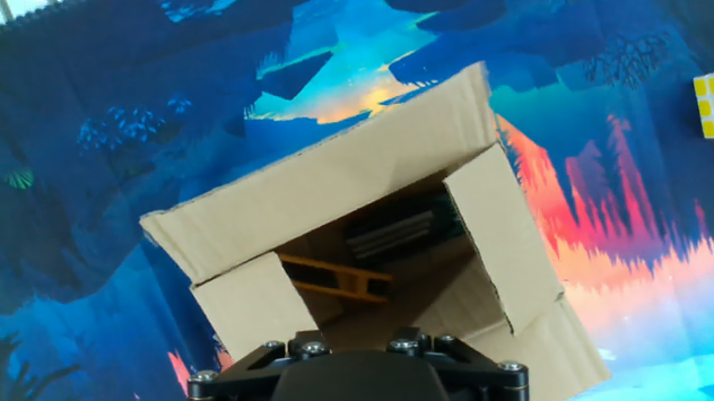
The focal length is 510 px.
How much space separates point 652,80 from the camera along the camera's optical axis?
445mm

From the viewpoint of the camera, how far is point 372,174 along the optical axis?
297 mm

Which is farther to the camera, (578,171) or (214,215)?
(578,171)

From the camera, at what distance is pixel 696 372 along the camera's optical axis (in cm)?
47.0

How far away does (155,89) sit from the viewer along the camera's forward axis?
1.471ft

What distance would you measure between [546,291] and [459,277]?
0.320 ft

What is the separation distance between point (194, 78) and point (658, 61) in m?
0.402

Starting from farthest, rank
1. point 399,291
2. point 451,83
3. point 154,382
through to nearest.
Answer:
point 154,382 → point 399,291 → point 451,83

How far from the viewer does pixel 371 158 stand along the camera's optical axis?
292 millimetres

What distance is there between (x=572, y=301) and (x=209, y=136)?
358 millimetres

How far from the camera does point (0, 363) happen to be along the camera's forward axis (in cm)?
47.1

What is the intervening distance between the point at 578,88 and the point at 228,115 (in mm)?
307

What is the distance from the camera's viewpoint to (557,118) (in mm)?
449

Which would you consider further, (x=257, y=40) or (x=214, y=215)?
(x=257, y=40)

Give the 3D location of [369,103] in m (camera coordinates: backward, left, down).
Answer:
(-0.448, -0.011, -0.085)

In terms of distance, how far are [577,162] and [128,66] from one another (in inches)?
15.82

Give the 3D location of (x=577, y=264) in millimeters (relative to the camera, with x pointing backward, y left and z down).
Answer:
(-461, -200, 58)

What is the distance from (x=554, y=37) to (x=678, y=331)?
29.1cm

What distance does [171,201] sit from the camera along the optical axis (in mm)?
457

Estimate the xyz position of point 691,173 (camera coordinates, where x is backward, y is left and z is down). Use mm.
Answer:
(-453, -298, -24)

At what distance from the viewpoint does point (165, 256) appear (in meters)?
0.461

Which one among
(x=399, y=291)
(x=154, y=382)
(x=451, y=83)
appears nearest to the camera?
(x=451, y=83)
